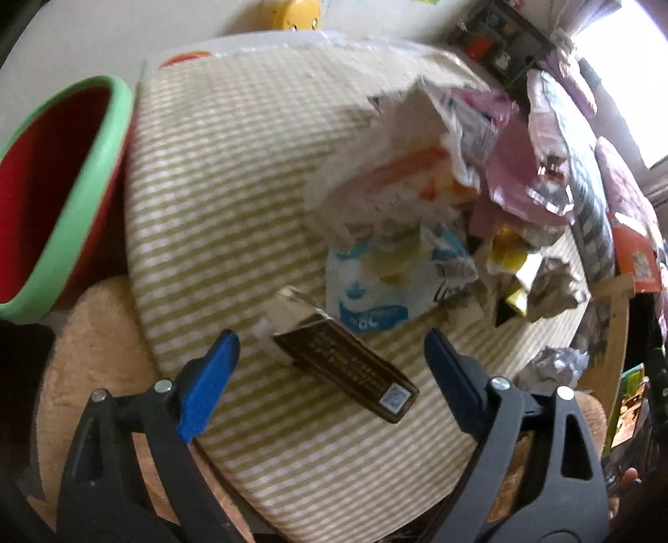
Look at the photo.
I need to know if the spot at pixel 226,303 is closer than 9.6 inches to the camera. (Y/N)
Y
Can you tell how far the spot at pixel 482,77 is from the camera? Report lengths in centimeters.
135.9 centimeters.
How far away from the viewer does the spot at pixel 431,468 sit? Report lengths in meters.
Roughly 0.146 meters.
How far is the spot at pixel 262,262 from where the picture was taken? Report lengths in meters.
About 0.154 meters.
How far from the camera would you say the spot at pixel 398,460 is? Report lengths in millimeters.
142 millimeters or so.
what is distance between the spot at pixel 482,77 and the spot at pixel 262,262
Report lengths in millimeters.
That's roughly 2242 millimeters.
